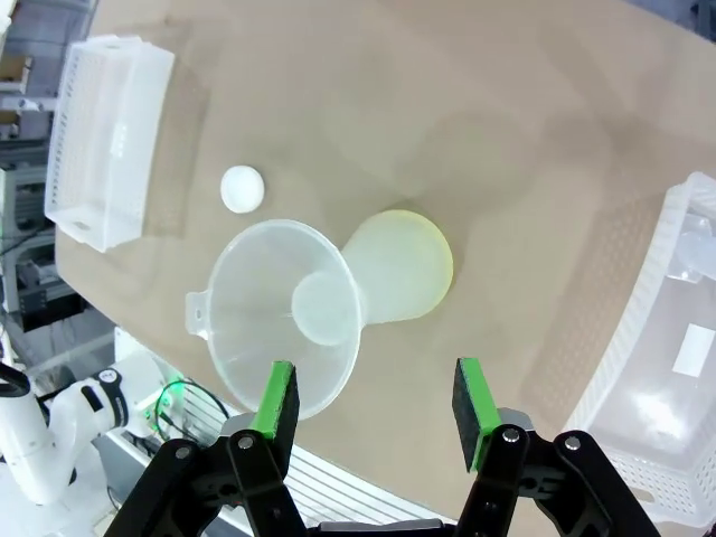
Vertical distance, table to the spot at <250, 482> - 12.5 in
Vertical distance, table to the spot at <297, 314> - 6.6 in
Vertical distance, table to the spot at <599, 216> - 0.0 in
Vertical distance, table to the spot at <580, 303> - 0.0 in
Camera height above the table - 14.8 in
